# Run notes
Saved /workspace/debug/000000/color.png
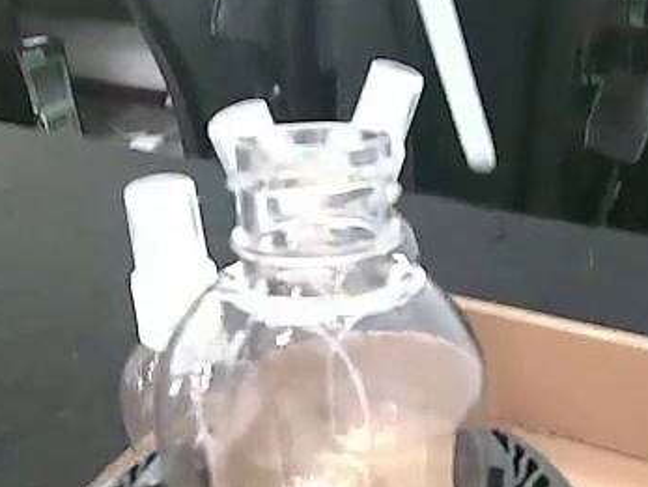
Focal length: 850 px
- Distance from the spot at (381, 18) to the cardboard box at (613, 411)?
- about 41.6 cm
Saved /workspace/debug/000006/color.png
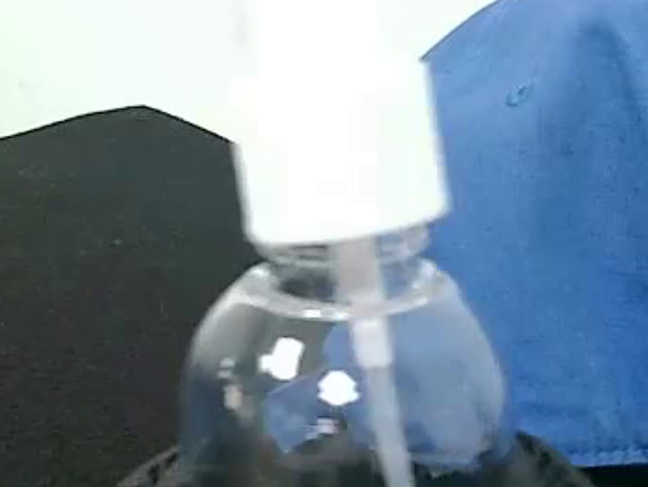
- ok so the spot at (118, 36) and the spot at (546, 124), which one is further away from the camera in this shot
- the spot at (118, 36)
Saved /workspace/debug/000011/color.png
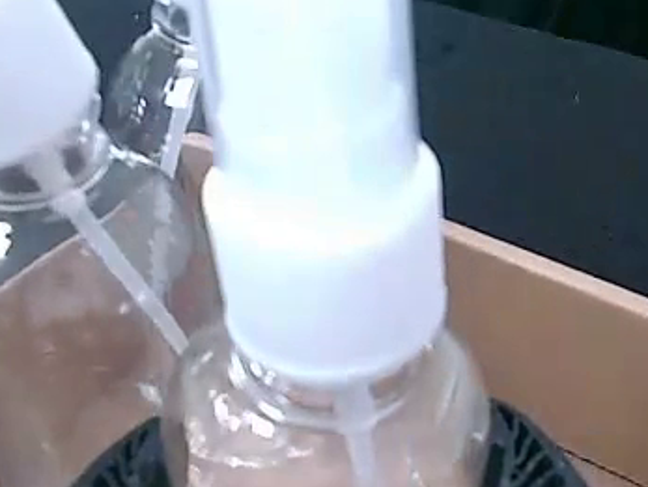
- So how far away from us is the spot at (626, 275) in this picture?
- about 24.1 cm
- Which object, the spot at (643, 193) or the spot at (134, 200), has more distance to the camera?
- the spot at (643, 193)
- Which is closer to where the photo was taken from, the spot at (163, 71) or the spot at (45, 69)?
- the spot at (45, 69)
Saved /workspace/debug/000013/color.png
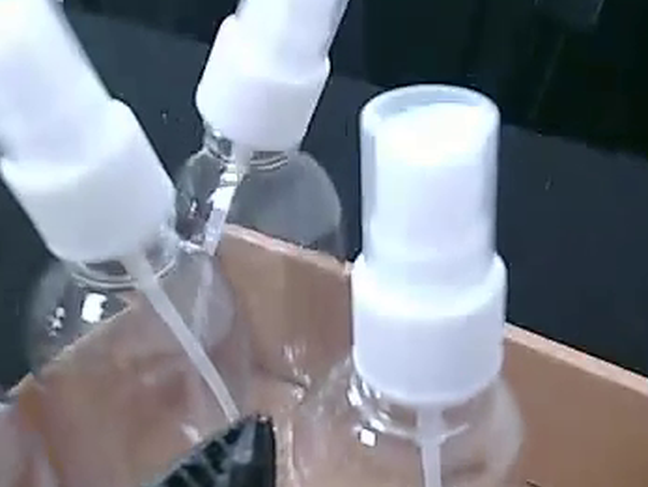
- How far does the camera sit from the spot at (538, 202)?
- about 34.0 cm
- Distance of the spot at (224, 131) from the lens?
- about 17.0 cm
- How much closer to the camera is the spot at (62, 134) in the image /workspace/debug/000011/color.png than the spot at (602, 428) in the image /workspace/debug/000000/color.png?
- 24.2 cm
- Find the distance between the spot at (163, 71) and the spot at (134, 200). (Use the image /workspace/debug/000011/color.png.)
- about 2.8 cm
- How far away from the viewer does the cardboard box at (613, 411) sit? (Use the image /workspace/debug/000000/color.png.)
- about 33.8 cm
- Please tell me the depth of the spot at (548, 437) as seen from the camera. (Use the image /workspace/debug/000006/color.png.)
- about 19.8 cm
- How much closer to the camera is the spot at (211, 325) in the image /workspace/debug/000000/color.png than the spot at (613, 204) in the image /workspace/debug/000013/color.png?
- 22.7 cm
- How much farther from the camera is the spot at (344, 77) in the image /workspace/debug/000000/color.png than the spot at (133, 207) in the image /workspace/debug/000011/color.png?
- 57.6 cm
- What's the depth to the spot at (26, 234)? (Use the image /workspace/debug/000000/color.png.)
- about 53.1 cm
